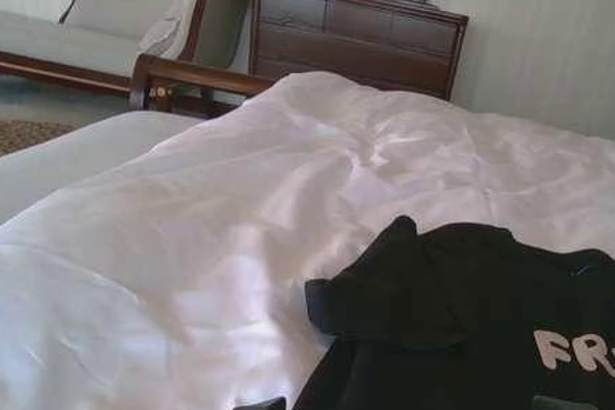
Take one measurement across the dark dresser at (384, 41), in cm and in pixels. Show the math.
Actual size ~ 112.1 cm
Edge pixels: (252, 25), (459, 51)
Size in pixels = sqrt((459 - 252)**2 + (51 - 25)**2) = 209 px
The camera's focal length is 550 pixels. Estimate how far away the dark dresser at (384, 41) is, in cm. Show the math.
Depth = focal length * actual size / size in pixels = 550 * 112.1 / 209 = 295.0 cm
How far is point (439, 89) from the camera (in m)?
3.01
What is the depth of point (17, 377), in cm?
30.5
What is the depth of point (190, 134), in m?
0.77
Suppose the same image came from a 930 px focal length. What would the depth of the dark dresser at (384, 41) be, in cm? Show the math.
Depth = focal length * actual size / size in pixels = 930 * 112.1 / 209 = 498.8 cm
